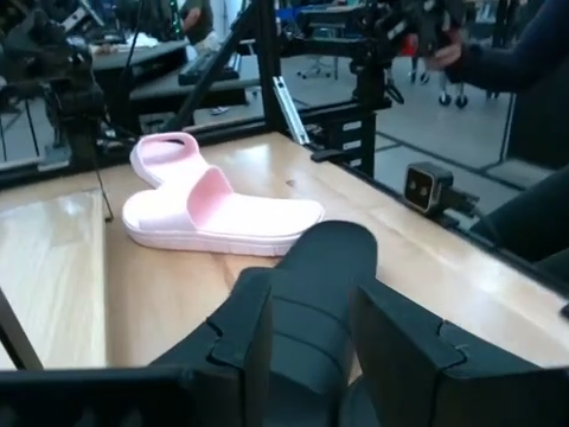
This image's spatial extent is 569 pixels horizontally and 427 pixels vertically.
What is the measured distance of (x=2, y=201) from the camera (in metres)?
0.597

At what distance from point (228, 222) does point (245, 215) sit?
2.2 cm

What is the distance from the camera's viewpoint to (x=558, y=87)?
7.754ft

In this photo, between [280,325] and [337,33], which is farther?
[337,33]

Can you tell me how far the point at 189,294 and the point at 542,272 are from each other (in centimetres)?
31.6

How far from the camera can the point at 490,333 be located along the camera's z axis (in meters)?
0.287

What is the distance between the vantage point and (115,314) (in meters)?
0.338

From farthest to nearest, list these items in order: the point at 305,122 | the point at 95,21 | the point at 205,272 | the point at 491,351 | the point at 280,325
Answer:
the point at 305,122
the point at 95,21
the point at 205,272
the point at 280,325
the point at 491,351

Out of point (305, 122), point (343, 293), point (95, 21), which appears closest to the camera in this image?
point (343, 293)

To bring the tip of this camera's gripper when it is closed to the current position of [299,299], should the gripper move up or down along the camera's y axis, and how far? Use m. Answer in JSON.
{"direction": "down", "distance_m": 0.040}

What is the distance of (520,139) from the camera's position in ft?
8.910

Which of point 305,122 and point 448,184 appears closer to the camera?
point 448,184

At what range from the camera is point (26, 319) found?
10.87 inches

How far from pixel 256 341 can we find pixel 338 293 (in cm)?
22.6

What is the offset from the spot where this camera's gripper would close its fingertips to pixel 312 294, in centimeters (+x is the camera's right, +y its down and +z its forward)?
(1.3, 3.9, 16.8)

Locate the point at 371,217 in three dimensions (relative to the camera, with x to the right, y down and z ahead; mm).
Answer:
(102, 5, 454)

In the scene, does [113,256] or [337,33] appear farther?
[337,33]

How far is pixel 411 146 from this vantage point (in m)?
3.091

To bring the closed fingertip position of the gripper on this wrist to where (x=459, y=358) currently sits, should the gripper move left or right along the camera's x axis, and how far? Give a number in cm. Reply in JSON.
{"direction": "right", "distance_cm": 2.0}

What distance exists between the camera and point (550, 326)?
0.943 feet

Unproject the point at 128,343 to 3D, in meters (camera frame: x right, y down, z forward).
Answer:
(-0.127, 0.106, 0.307)

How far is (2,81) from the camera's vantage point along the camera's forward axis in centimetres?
47.8

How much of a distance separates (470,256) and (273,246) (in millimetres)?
191

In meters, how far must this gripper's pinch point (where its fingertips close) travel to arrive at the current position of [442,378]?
0.055

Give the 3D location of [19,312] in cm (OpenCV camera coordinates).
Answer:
(-20.3, 7.6, 28.5)

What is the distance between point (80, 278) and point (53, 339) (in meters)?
0.071

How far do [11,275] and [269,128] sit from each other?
0.559m
